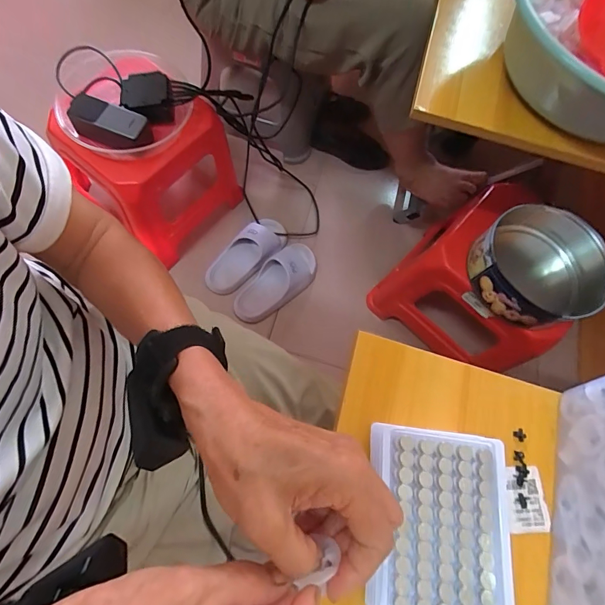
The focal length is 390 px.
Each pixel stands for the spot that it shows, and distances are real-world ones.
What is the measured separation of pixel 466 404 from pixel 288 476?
0.230 meters

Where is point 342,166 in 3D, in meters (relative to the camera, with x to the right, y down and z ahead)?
(0.104, -0.371, 1.050)

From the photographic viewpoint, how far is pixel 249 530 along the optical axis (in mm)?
192

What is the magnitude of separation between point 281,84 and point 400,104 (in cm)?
23.9

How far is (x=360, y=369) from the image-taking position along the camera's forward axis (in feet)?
1.197

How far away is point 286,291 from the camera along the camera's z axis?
2.841ft

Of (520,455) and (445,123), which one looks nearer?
(520,455)

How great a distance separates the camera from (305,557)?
200 millimetres

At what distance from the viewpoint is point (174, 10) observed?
1341 mm

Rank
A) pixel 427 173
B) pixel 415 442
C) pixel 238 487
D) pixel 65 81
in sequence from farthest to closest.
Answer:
pixel 427 173 > pixel 65 81 > pixel 415 442 > pixel 238 487

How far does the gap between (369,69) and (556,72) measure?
315 mm

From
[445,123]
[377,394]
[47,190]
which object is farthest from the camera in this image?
[445,123]

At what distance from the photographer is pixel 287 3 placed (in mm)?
541

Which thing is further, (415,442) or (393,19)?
(393,19)

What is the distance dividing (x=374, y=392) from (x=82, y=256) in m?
0.266

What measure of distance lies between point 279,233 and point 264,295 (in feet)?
0.506

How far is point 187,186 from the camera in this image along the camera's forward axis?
105.5 cm

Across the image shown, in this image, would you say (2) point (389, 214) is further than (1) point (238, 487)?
Yes

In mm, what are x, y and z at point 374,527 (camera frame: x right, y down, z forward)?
(34, 109, 200)

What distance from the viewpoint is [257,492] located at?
0.194 metres

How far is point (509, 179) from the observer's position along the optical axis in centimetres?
81.8

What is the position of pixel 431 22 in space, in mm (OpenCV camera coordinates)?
(214, -471, 651)

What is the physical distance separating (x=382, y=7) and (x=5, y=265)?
0.658 metres
